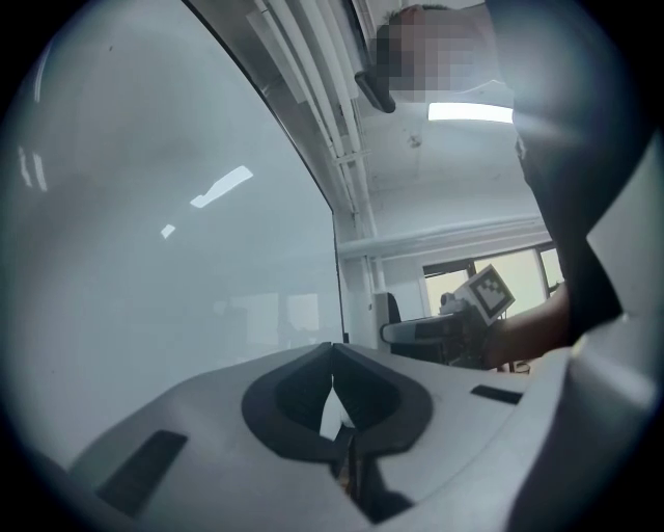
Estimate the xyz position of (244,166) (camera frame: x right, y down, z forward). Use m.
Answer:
(-0.144, -0.164, 0.213)

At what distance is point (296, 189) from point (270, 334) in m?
0.359

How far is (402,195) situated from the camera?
237.2 centimetres

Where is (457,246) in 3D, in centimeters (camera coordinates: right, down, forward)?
(195.8, -30.5, 206.9)

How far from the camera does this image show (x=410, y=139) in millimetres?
1471

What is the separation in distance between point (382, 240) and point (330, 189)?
3.851 feet

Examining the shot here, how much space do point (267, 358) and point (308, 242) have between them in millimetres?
367

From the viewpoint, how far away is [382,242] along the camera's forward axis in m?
1.875

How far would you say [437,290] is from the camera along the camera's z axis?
2180mm

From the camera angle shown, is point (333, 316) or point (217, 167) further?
point (333, 316)

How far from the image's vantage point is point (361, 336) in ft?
7.107

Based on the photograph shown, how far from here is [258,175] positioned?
0.821 ft

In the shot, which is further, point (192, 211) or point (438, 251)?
point (438, 251)

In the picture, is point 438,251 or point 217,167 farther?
point 438,251

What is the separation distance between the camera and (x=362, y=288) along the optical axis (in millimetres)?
2371

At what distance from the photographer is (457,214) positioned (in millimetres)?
2050

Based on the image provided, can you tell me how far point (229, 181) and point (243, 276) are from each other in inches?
5.48
